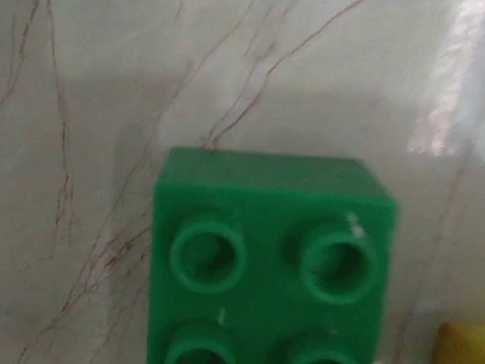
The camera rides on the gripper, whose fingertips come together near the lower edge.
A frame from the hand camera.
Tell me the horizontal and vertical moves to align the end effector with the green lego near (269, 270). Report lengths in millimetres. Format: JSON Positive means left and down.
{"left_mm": -9, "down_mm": -27}
